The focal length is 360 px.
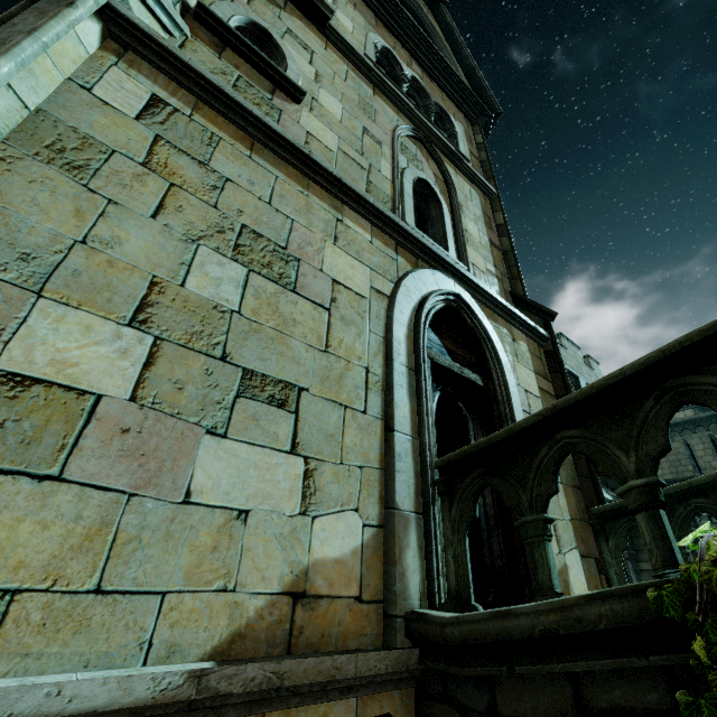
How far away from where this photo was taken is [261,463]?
2.44 meters

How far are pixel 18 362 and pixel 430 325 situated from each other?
3961 mm

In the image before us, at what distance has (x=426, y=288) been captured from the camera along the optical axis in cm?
473

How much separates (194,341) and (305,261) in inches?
57.6

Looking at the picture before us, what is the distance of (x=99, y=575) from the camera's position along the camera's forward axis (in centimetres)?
171

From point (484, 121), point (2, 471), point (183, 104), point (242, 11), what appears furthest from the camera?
point (484, 121)

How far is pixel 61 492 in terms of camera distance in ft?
5.72

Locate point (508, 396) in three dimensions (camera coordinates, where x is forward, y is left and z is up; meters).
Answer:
(4.91, -2.05, -0.51)

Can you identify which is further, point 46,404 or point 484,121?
point 484,121

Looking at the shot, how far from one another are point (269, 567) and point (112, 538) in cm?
89

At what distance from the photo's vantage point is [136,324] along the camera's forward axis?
2271 mm

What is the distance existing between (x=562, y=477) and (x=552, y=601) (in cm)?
383

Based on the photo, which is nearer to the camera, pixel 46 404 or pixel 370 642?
pixel 46 404

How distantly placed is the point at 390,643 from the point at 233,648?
1123 millimetres

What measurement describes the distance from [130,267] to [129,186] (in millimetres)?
704

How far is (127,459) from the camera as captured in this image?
1.96m

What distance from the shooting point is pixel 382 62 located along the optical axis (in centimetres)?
887

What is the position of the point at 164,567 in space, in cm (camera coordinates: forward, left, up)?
(188, 102, -110)

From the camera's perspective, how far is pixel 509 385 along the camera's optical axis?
16.4ft

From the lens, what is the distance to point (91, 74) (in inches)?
110

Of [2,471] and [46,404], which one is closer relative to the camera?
[2,471]

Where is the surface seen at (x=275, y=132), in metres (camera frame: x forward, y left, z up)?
(3.82, 0.89, 2.40)

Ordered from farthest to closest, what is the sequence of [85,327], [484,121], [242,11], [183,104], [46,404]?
[484,121] → [242,11] → [183,104] → [85,327] → [46,404]
